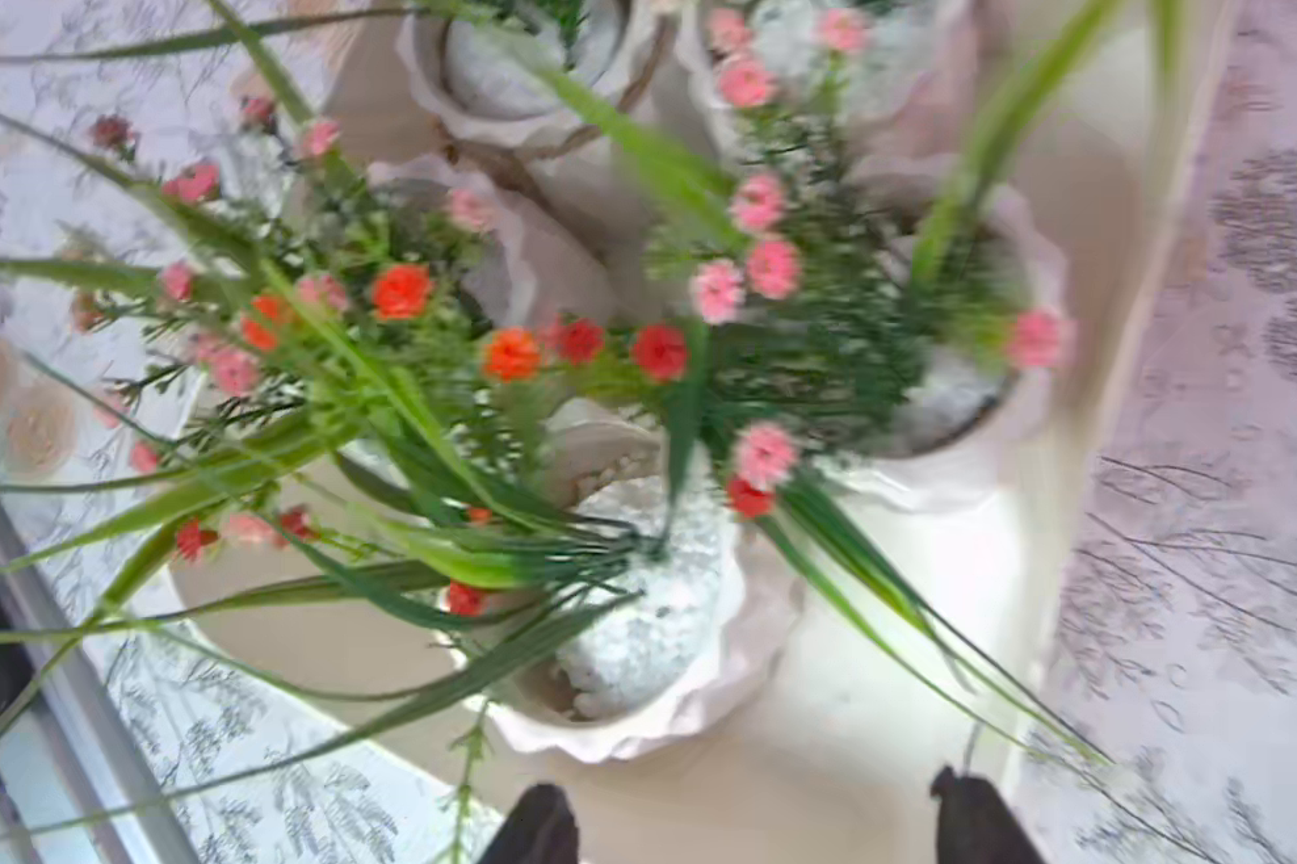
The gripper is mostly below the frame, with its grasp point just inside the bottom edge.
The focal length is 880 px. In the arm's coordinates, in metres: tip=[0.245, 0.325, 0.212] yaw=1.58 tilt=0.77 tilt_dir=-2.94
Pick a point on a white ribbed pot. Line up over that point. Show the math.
White ribbed pot: at (717, 603)
Going straight down, the gripper lands at: (870, 701)
Error right in the picture ~ -0.032 m
Error up in the picture ~ 0.026 m
Picture right, in the arm's axes = (cos(yaw), sin(yaw)) = (cos(1.58), sin(1.58)) = (-0.009, 1.000)
Picture up, in the arm's axes = (-sin(yaw), cos(yaw)) = (-1.000, -0.009)
Move = error right * picture right + error up * picture up = -0.032 * (-0.009, 1.000) + 0.026 * (-1.000, -0.009) = (-0.026, -0.032) m
New position = tip + move = (0.245, 0.325) + (-0.026, -0.032) = (0.219, 0.293) m
Distance to move = sqrt((-0.026)**2 + (-0.032)**2) = 0.041 m
Lined up before moving (within 0.02 m)? 0.041 >= 0.02, so no
